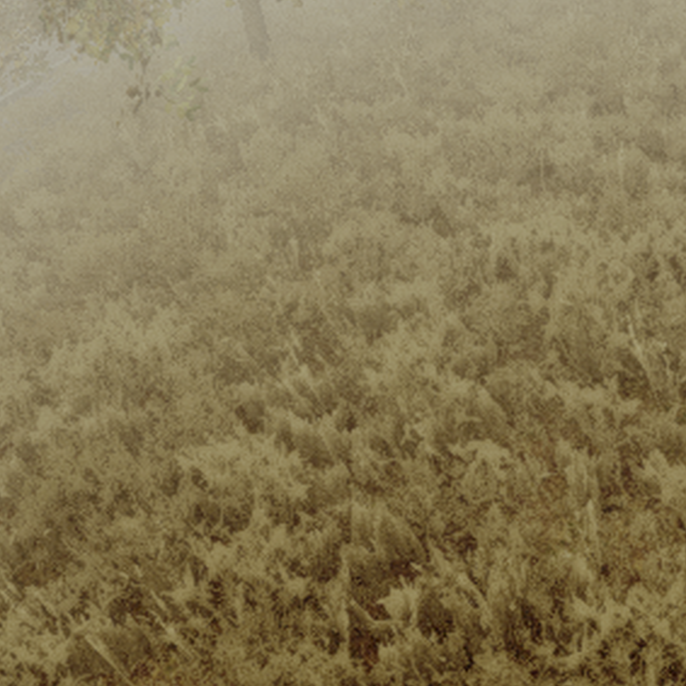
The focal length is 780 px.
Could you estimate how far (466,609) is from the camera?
383 cm

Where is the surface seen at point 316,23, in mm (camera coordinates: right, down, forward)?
(-403, -5065, 11573)

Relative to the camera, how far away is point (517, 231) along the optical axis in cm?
571

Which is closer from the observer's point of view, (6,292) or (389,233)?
(389,233)

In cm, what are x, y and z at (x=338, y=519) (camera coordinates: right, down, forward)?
(-5, 89, 445)

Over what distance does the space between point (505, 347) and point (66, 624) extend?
126 inches

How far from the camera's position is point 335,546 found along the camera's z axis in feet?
15.0

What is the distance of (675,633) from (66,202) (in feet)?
23.7

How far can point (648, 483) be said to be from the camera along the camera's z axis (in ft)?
14.4

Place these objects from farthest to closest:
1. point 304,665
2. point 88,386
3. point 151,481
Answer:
point 88,386 → point 151,481 → point 304,665

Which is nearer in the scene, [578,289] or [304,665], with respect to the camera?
[304,665]

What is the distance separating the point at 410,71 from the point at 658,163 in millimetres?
3299

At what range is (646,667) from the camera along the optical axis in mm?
3590

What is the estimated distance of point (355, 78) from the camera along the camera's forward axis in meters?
9.75

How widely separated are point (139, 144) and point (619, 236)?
6.50 meters

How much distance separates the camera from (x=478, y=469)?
15.2 feet

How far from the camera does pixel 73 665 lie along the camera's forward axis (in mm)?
4346

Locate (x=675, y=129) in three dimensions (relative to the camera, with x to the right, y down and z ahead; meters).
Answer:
(2.82, -1.87, 6.79)

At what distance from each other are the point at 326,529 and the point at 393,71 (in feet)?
20.6

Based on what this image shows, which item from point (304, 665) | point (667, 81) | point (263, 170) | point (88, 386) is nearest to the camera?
point (304, 665)

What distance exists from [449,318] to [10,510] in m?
3.30

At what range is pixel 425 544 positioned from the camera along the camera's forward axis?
14.9 feet

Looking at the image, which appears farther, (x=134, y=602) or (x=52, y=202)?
(x=52, y=202)
